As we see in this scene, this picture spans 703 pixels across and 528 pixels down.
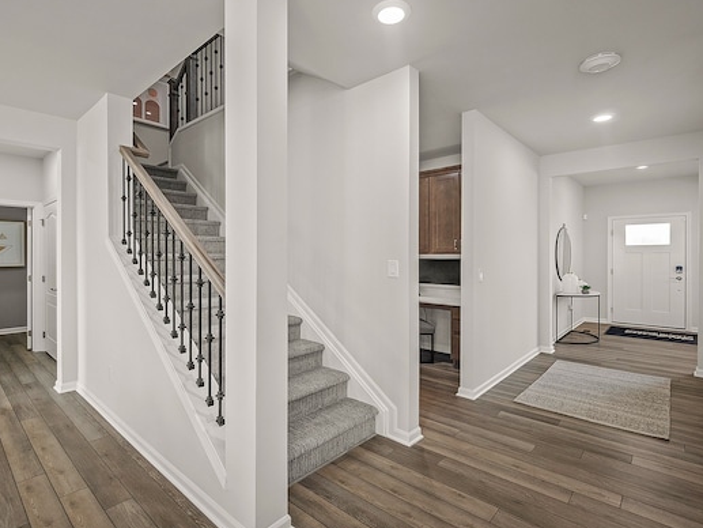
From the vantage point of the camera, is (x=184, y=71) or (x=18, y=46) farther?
(x=184, y=71)

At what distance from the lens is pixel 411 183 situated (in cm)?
281

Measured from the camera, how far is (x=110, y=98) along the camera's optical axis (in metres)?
3.26

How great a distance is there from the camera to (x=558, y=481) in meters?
2.38

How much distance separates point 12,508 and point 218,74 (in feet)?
16.5

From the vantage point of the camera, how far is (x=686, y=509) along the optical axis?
2.15m

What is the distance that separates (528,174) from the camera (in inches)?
193

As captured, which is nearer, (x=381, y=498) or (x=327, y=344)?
(x=381, y=498)

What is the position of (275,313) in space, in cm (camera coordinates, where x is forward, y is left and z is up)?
(185, 35, -23)

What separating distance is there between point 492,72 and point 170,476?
336cm

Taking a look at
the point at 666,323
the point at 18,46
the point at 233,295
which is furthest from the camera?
the point at 666,323

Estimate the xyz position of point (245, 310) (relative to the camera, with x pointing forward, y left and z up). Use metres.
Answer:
(1.80, 0.48, -0.21)

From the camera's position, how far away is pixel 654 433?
9.87 feet

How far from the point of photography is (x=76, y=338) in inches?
149

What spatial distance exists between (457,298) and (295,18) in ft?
11.4

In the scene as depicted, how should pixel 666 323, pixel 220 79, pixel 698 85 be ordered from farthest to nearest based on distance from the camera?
1. pixel 666 323
2. pixel 220 79
3. pixel 698 85

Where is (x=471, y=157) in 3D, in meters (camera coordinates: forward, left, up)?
(3.66, -1.07, 0.95)

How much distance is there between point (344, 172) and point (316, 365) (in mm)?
1544

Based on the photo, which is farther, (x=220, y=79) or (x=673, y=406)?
(x=220, y=79)

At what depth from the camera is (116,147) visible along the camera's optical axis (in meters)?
3.30

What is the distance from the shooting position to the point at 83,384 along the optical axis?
362 cm

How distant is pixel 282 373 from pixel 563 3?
236cm

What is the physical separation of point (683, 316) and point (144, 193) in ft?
26.4
